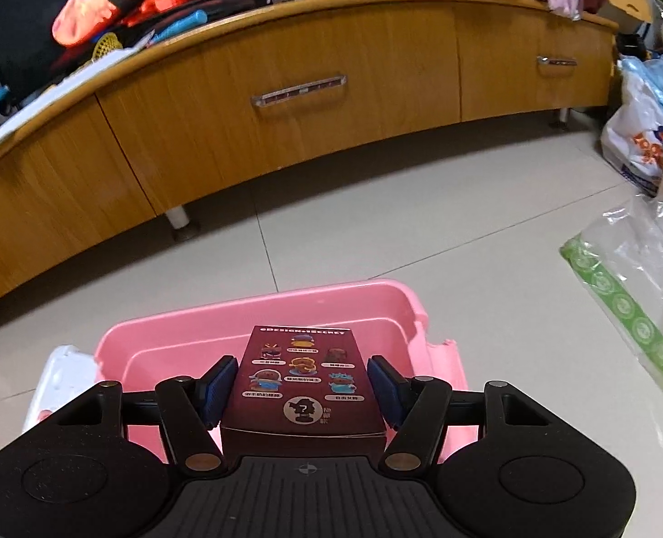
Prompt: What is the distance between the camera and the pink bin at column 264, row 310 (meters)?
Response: 0.261 meters

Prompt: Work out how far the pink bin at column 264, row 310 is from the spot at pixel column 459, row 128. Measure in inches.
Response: 28.3 inches

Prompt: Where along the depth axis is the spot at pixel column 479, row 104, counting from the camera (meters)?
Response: 0.513 meters

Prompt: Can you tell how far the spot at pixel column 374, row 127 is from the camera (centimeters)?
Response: 49.2 centimeters

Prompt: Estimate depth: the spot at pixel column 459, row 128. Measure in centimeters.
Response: 74.6 centimeters

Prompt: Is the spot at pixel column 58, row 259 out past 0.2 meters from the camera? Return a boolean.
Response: True

